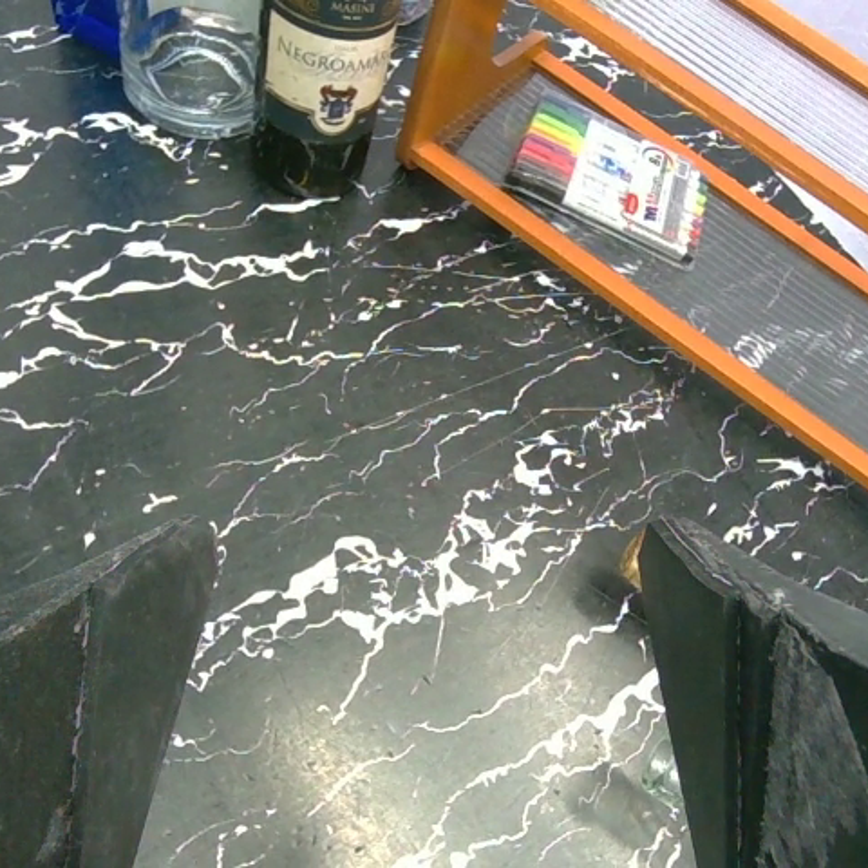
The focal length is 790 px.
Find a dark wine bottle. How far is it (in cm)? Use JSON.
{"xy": [317, 35], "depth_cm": 40.4}
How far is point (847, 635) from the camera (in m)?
0.087
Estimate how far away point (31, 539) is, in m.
0.352
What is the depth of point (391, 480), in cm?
41.8
